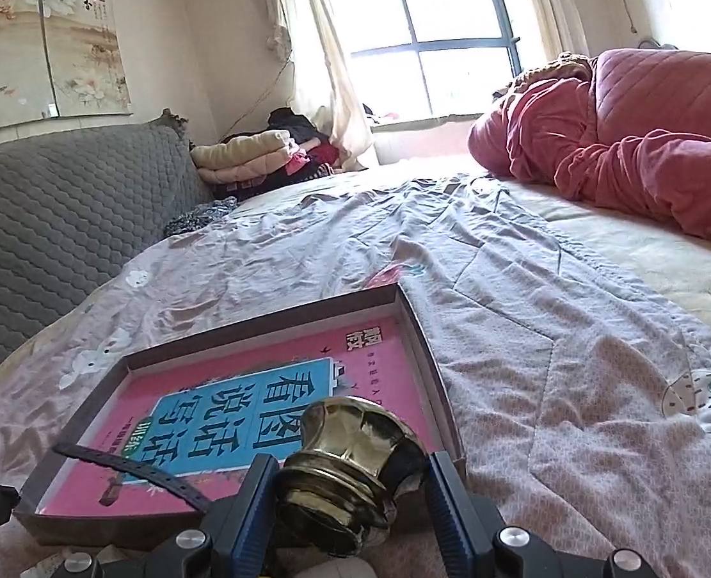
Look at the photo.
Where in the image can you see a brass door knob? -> x=351, y=463
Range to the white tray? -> No white tray in this image.
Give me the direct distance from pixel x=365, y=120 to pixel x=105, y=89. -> About 66.3 inches.
